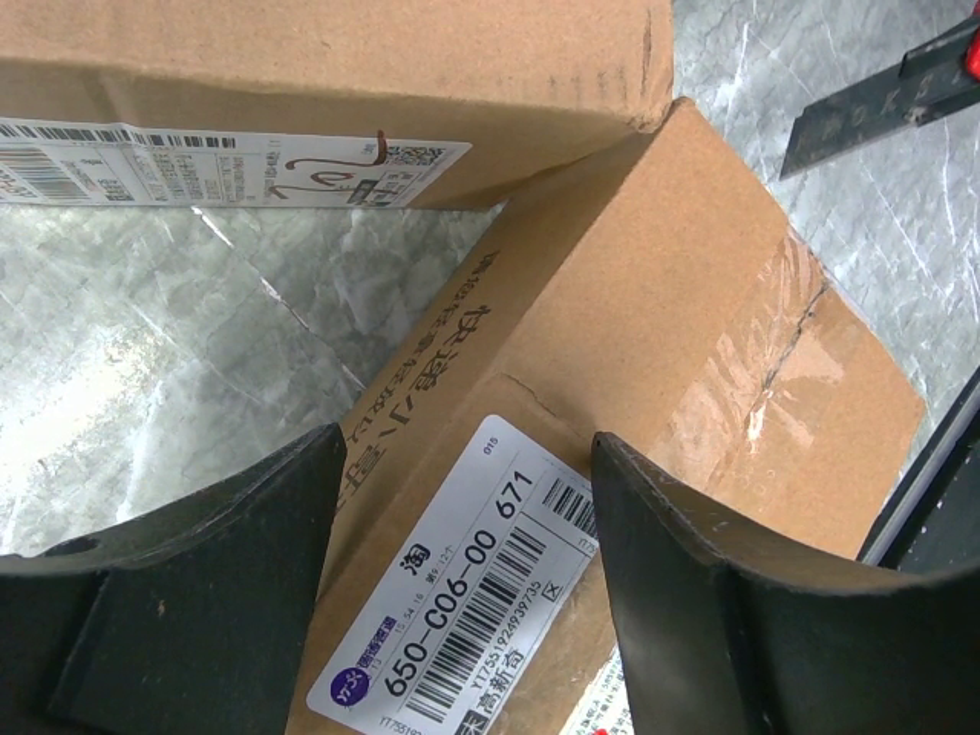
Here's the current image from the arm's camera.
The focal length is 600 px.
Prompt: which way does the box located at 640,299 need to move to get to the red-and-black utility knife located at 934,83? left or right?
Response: Right

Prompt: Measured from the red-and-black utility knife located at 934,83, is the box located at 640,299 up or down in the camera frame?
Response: Down

